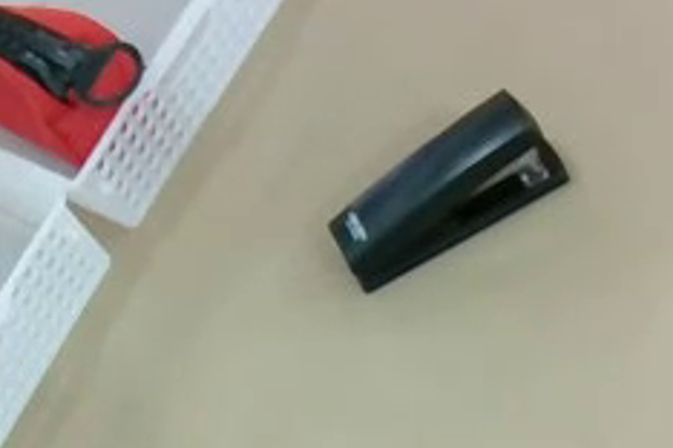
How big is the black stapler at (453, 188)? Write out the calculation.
Real span ≈ 11.1 cm
Edges: (345, 261), (539, 132)
Span in pixels = √((539 − 345)² + (261 − 132)²) = 233 px
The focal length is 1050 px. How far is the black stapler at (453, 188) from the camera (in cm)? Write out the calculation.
Depth = focal length × real span ÷ span in pixels = 1050 × 11.1 ÷ 233 = 50.0 cm
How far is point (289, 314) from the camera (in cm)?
54.1
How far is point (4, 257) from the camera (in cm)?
62.7
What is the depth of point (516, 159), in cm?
47.7
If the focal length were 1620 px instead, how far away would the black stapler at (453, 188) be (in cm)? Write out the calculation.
Depth = focal length × real span ÷ span in pixels = 1620 × 11.1 ÷ 233 = 77.2 cm
